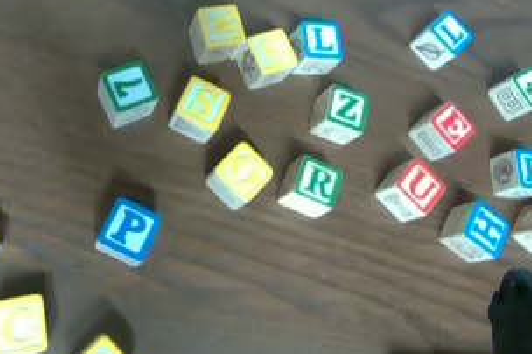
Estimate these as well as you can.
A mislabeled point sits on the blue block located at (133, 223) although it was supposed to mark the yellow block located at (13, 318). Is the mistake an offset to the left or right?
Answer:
Right
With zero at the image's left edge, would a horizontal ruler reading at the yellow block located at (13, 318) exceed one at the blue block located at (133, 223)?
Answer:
No
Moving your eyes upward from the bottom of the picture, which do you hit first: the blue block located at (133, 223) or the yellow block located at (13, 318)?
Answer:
The yellow block
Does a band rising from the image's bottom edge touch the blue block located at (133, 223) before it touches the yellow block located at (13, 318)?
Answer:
No
